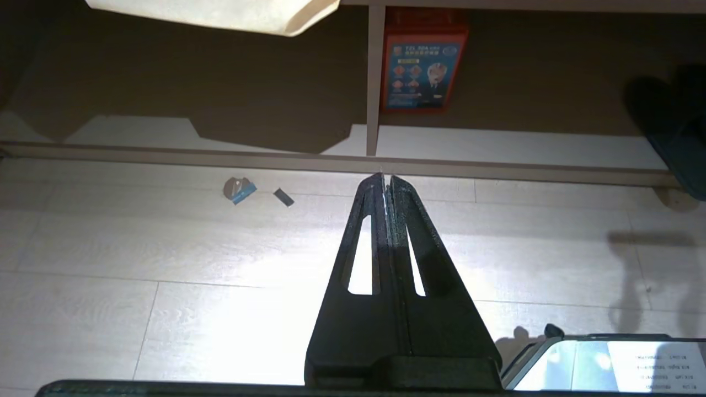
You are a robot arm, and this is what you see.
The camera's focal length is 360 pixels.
What's the straight distance from point (529, 375) over to point (32, 84) in cm?
107.8 centimeters
Am I right that point (529, 375) is closer to the camera than point (611, 53), or not? (yes/no)
Yes
Is point (537, 245) more distant from the camera than 37 centimeters? (yes/no)
Yes
Estimate depth: point (535, 139). Measure in cm.
71.2 centimeters
Would you say point (232, 287) sits under 200 centimeters away from the camera? (yes/no)
Yes
For this image, determine the depth of point (32, 84). Measure in cm.
78.5 centimeters
